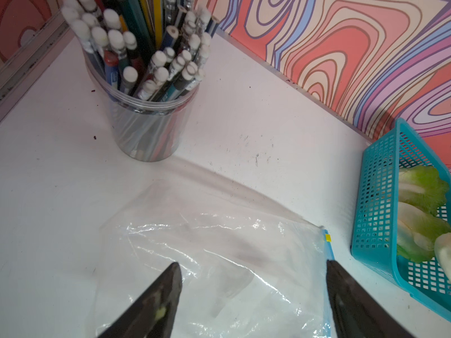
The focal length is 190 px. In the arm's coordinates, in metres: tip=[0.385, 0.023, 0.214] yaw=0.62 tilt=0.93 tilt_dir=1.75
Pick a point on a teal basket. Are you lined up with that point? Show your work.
Teal basket: at (377, 174)
Where the gripper would land if lowered vertically: (181, 251)
Gap right in the picture ~ 0.401 m
Gap up in the picture ~ 0.143 m
Picture right, in the arm's axes = (cos(yaw), sin(yaw)) = (cos(0.62), sin(0.62)) = (0.814, 0.581)
Picture up, in the arm's axes = (-sin(yaw), cos(yaw)) = (-0.581, 0.814)
Move = gap right * picture right + gap up * picture up = 0.401 * (0.814, 0.581) + 0.143 * (-0.581, 0.814) = (0.243, 0.349) m
Goal = tip + move = (0.385, 0.023) + (0.243, 0.349) = (0.628, 0.372) m
Length of the move = sqrt(0.243**2 + 0.349**2) = 0.425 m
Lined up (within 0.02 m)? 0.425 >= 0.02, so no
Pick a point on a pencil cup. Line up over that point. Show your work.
Pencil cup: at (148, 124)
Where the gripper would land if lowered vertically: (181, 251)
Gap right in the picture ~ -0.061 m
Gap up in the picture ~ 0.111 m
Picture right, in the arm's axes = (cos(yaw), sin(yaw)) = (cos(0.62), sin(0.62)) = (0.814, 0.581)
Picture up, in the arm's axes = (-sin(yaw), cos(yaw)) = (-0.581, 0.814)
Move = gap right * picture right + gap up * picture up = -0.061 * (0.814, 0.581) + 0.111 * (-0.581, 0.814) = (-0.114, 0.055) m
Goal = tip + move = (0.385, 0.023) + (-0.114, 0.055) = (0.271, 0.078) m
Length of the move = sqrt((-0.114)**2 + 0.055**2) = 0.127 m
Lined up before the move (within 0.02 m)? 0.127 >= 0.02, so no
